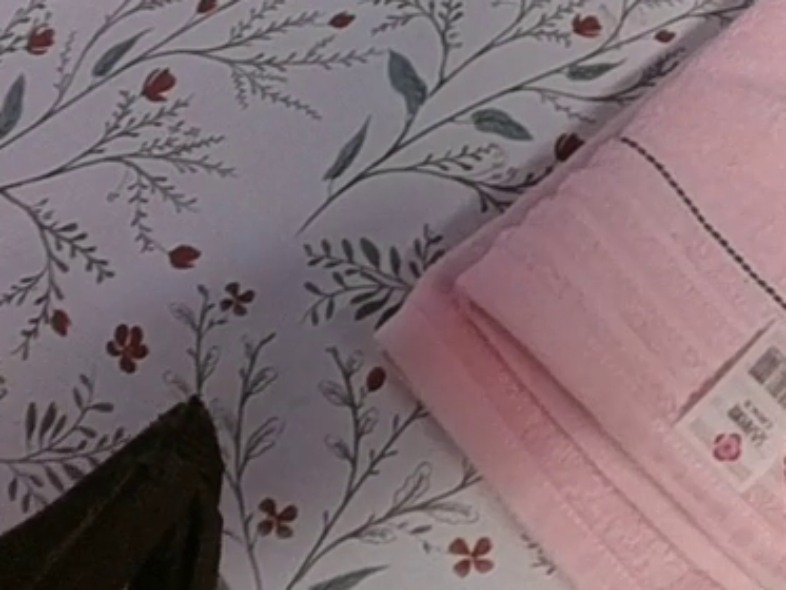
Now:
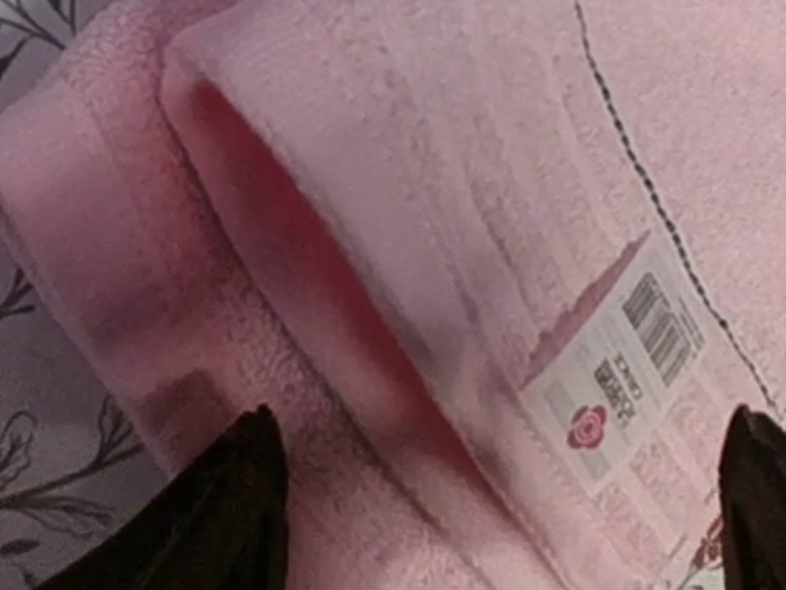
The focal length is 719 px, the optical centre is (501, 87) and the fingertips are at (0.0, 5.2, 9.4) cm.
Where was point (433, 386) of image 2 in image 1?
[609, 425]
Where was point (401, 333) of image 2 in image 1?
[587, 404]
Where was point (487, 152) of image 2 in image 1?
[631, 298]
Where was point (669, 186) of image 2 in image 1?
out of view
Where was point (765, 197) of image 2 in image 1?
out of view
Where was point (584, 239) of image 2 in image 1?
[716, 333]
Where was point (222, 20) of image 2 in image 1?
[474, 268]
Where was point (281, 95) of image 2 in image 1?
[501, 298]
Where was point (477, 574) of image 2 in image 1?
[666, 539]
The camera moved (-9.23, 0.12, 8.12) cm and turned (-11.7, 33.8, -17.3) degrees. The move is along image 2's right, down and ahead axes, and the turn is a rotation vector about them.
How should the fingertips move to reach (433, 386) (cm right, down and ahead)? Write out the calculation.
Same point in image 1: (609, 425)
Lens distortion: large, but it mostly cancels out here
With the camera's turn undone = (609, 425) rotated by (11.7, -33.8, 17.3) degrees = (81, 238)
Shift in x = 81 - 433 = -352 px
Pixels from centre = 81 - 501 = -420 px
Depth = (focal length * move right - pixels from centre * move ahead) / shift = (719 * (-9.23) - (-420) * 8.12) / (-352) = (-6636.37 - (-3410.4)) / (-352) = -3225.97 / (-352) = 9.2 cm
Right of the camera: about -0.9 cm
Down from the camera: about 4.1 cm
From the fingertips = (right, down, depth) - fingertips = (-0.9, 4.1, 9.2) - (0.0, 5.2, 9.4) = (-0.9, -1.1, -0.2) cm
Between the fingers? maybe
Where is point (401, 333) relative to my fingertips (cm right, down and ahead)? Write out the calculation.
Same point in image 1: (587, 404)
Lens distortion: large, but it mostly cancels out here
With the camera's turn undone = (587, 404) rotated by (11.7, -33.8, 17.3) degrees = (60, 215)
Shift in x = 60 - 401 = -341 px
Pixels from centre = 60 - 501 = -441 px
Depth = (focal length * move right - pixels from centre * move ahead) / shift = (719 * (-9.23) - (-441) * 8.12) / (-341) = (-6636.37 - (-3580.92)) / (-341) = -3055.45 / (-341) = 9.0 cm
Right of the camera = (x - centre x) * depth / focal length = (401 - 501) * 9.0 / 719 = -1.3 cm
Down from the camera = (y - centre y) * depth / focal length = (333 - 87) * 9.0 / 719 = 3.1 cm
From the fingertips = (right, down, depth) - fingertips = (-1.3, 3.1, 9.0) - (0.0, 5.2, 9.4) = (-1.3, -2.1, -0.4) cm
Between the fingers? no
